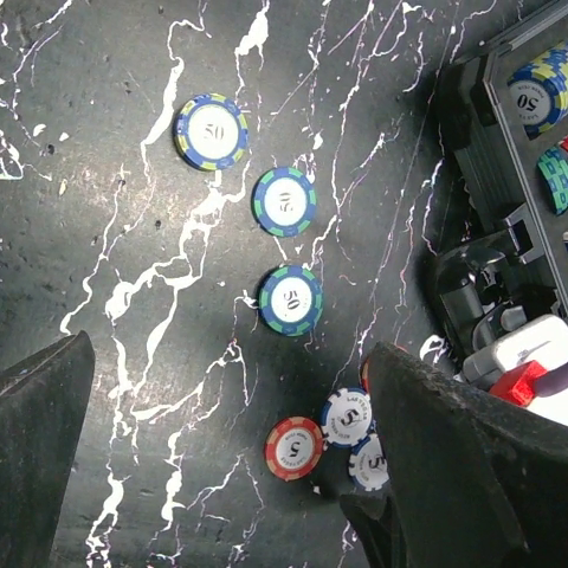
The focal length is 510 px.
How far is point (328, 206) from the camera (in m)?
0.309
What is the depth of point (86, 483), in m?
0.272
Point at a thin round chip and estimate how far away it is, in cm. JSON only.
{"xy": [294, 444], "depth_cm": 31.6}
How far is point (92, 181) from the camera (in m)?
0.256
